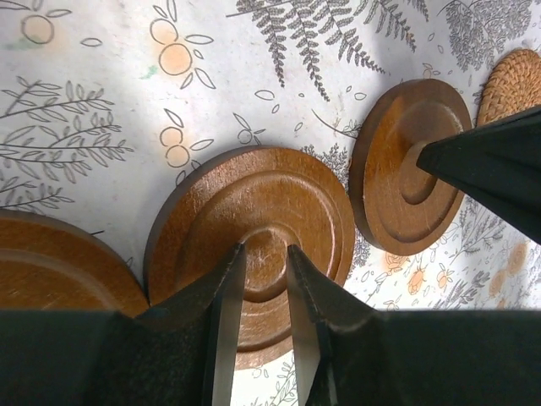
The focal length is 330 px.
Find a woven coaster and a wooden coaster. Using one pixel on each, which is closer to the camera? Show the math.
Woven coaster: pixel (511, 90), depth ≈ 24.9 cm
Wooden coaster: pixel (404, 207), depth ≈ 20.5 cm
Compare the depths: 20.5 < 24.9
Closer: wooden coaster
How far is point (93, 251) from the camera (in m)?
0.12
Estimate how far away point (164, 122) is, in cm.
12.7
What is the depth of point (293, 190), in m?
0.15
